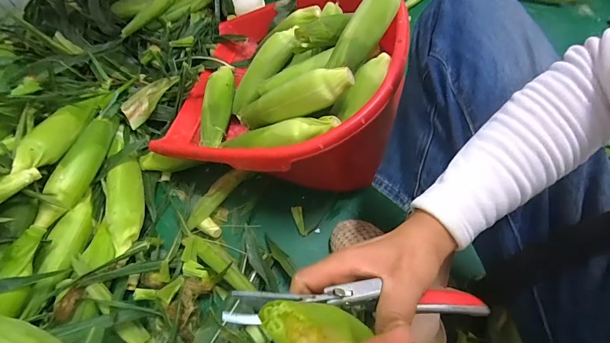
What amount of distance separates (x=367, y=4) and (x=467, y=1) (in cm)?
19.9

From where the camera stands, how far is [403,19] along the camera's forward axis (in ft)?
1.856

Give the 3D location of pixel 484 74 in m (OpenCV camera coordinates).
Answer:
(0.185, -0.100, 0.353)

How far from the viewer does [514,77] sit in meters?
0.350

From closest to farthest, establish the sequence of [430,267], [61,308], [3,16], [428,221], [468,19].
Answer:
[430,267] → [428,221] → [468,19] → [61,308] → [3,16]

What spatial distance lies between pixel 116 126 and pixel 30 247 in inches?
10.43

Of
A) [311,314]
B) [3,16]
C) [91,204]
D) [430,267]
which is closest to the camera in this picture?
[311,314]

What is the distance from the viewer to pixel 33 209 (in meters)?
0.548

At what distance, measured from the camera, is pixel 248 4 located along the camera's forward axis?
3.078 ft

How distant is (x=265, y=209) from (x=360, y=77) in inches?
11.75

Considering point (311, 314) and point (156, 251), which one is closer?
point (311, 314)

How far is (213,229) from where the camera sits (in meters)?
0.600

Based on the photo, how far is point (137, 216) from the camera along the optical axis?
59.4 cm

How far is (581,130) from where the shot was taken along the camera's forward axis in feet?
0.933

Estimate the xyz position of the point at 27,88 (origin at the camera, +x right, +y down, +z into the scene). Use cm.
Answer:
(-50.8, -15.2, 62.7)

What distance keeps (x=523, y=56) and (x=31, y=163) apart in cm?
68.5

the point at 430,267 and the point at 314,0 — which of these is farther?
the point at 314,0

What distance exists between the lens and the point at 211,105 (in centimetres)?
65.3

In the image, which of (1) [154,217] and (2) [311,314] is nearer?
(2) [311,314]

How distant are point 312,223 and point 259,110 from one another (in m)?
0.227

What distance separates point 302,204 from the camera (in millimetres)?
654

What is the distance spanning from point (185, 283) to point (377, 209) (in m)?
0.344

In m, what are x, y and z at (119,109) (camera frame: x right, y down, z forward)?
(-0.364, -0.122, 0.672)
